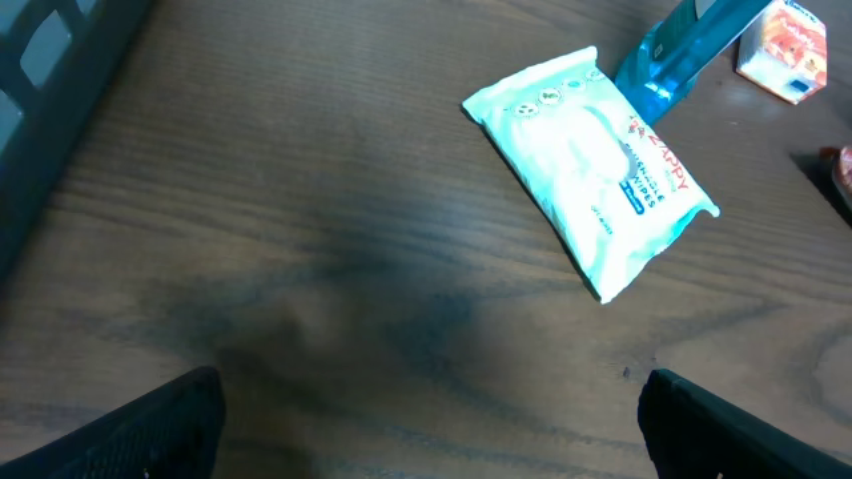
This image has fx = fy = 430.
- Self-check: in my camera frame, up or down to aim at the bottle?
- Direction: up.
- Self-check: in my camera frame, up or down to aim at the orange foil packet at 782,61?
- Direction: up.
- Project the fingertip-to-bottle vector onto the approach axis: how long is it? (in cm)
- Approximately 17.0 cm.
- how far do I still have to push forward to be even with the orange foil packet at 782,61
(in cm)
- 25.1 cm ahead.
- How far left or right of the fingertips is the orange foil packet at 782,61? (in cm)
- Just about 24.4 cm right.
- left or right of the jaws: the bottle
- That's right.
